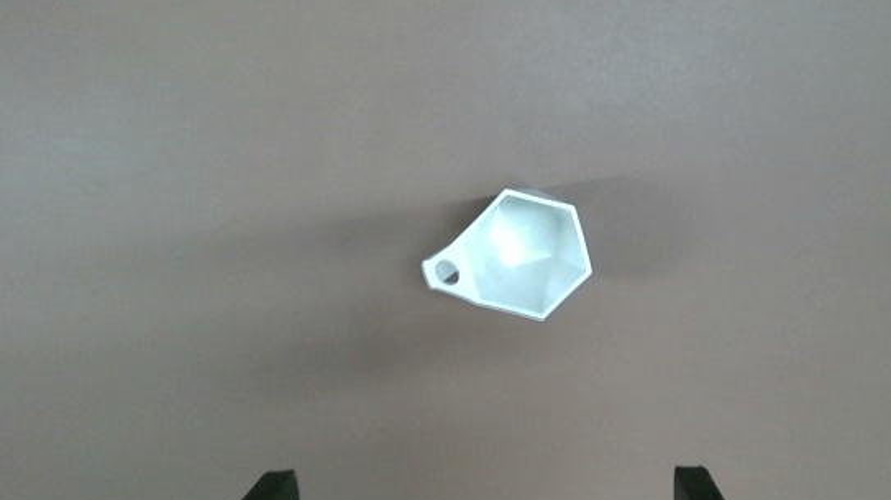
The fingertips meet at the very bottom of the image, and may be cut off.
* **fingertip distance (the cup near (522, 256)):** 322mm
